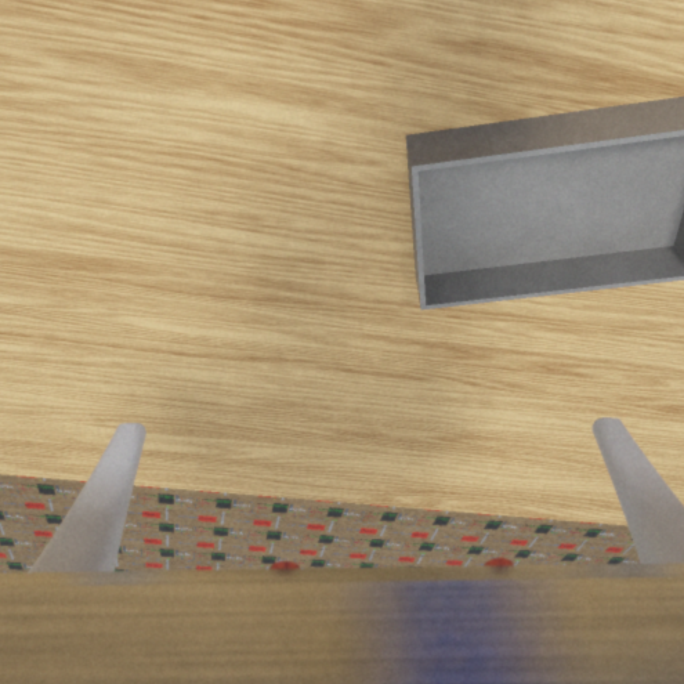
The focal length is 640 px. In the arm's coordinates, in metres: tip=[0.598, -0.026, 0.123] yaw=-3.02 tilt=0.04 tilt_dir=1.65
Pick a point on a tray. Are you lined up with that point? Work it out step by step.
Tray: at (565, 201)
Going straight down, the gripper lands at: (352, 158)
Offset right in the image ~ 0.084 m
Offset up in the image ~ -0.016 m
Image right, in the arm's axes = (cos(yaw), sin(yaw)) = (cos(-3.02), sin(-3.02)) = (-0.993, -0.121)
Image up, in the arm's axes = (-sin(yaw), cos(yaw)) = (0.121, -0.993)
Move = offset right * image right + offset up * image up = 0.084 * (-0.993, -0.121) + (-0.016) * (0.121, -0.993) = (-0.085, 0.006) m
Goal = tip + move = (0.598, -0.026) + (-0.085, 0.006) = (0.513, -0.020) m
Length of the move = sqrt((-0.085)**2 + 0.006**2) = 0.085 m
Lined up (within 0.02 m)? 0.085 >= 0.02, so no
